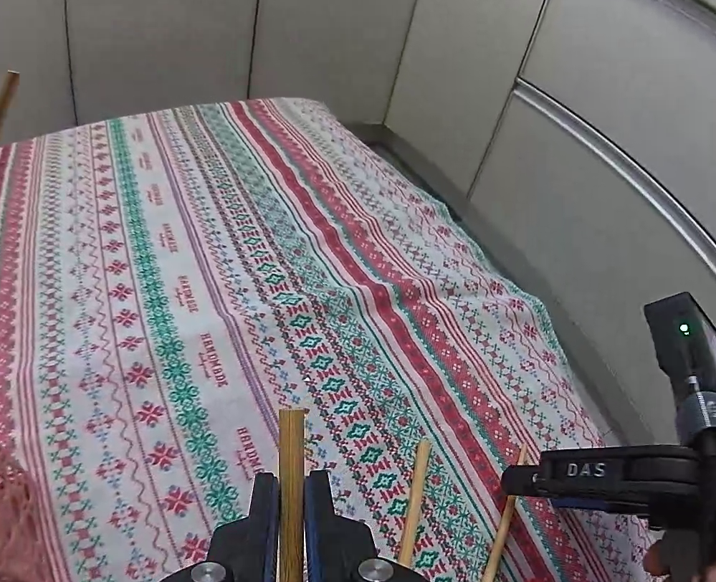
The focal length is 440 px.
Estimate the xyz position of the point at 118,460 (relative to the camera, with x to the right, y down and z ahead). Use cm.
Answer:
(-13.4, 9.2, 20.7)

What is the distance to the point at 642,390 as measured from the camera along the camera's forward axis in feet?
2.202

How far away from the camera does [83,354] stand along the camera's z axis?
0.812ft

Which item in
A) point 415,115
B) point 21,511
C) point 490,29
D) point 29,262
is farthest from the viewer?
point 415,115

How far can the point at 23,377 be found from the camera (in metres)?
0.221

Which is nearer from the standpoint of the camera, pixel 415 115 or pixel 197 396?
pixel 197 396

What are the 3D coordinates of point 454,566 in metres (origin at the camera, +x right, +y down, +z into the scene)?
(0.062, 0.156, 0.216)

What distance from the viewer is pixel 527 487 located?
9.00 inches

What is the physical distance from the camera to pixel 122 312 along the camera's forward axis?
285 millimetres

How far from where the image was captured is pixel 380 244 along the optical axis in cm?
40.8

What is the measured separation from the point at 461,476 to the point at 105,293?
0.938 ft

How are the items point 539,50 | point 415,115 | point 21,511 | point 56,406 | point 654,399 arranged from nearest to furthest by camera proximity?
point 21,511 < point 56,406 < point 654,399 < point 539,50 < point 415,115

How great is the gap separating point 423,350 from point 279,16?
89.3cm

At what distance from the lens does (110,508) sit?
187 millimetres

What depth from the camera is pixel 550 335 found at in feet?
1.255

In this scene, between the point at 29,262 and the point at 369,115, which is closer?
the point at 29,262

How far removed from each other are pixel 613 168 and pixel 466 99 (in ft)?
1.313

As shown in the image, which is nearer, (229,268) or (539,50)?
(229,268)

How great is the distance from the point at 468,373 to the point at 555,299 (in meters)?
0.620

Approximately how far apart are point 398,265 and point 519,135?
2.051 feet

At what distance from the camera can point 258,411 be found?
0.836 ft

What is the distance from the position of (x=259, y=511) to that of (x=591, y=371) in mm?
850

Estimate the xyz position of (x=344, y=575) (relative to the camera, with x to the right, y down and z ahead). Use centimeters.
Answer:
(-0.1, 5.5, 7.3)
